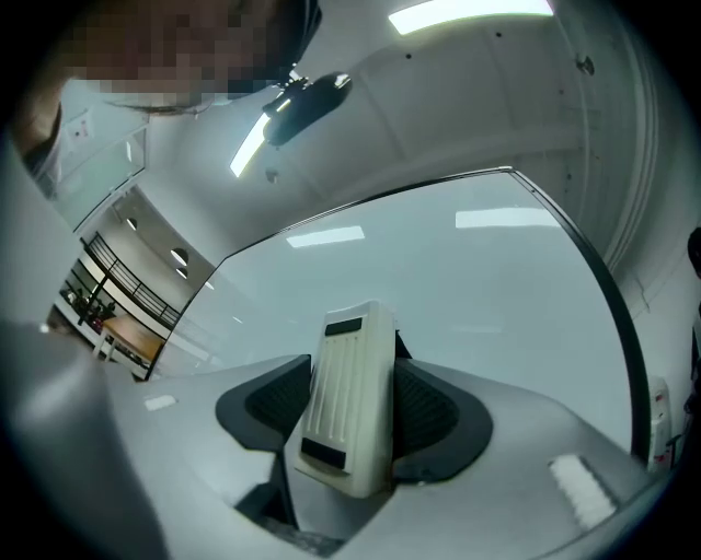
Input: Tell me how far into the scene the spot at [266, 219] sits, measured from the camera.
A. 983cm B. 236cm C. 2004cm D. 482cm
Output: B.
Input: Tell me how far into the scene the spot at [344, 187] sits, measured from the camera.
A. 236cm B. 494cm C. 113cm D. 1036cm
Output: A.
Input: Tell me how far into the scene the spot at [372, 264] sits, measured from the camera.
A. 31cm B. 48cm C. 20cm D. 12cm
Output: C.
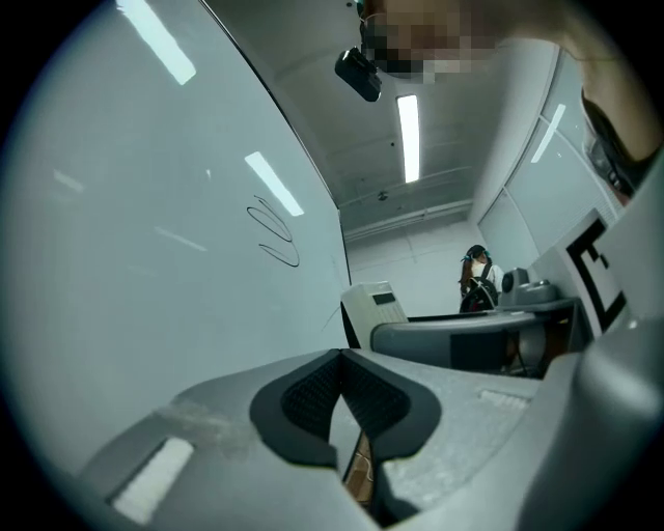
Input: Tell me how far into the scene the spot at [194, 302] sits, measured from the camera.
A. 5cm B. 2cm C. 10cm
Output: C.
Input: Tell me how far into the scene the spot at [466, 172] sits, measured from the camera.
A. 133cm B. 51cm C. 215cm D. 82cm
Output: C.
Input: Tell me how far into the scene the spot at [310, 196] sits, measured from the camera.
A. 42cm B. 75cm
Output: A.
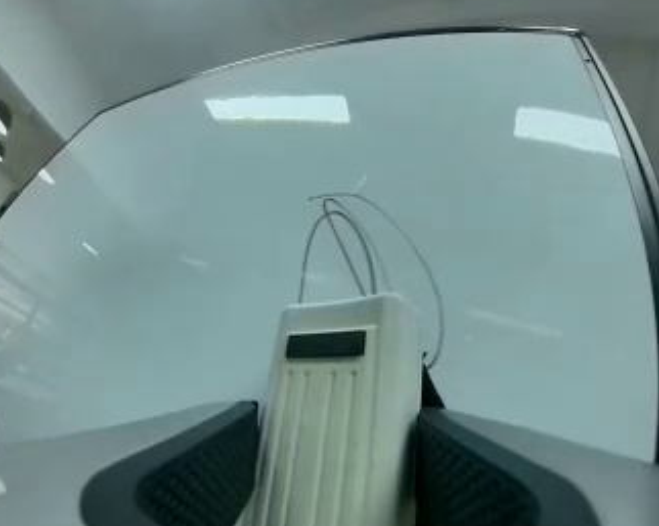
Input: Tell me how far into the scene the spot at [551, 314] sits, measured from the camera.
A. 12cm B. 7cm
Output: A.
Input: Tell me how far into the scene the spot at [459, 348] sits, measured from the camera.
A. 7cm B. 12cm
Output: B.
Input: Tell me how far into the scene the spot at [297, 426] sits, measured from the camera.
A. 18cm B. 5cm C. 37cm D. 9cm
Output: D.
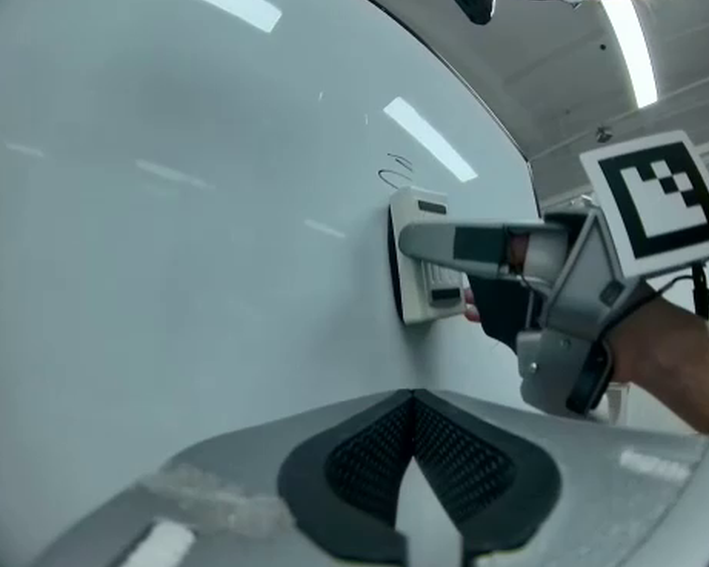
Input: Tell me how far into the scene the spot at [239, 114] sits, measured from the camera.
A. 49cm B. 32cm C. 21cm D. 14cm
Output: D.
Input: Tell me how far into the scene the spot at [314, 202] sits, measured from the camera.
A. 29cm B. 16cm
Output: B.
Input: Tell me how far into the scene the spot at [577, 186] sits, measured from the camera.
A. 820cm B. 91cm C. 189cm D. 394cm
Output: C.
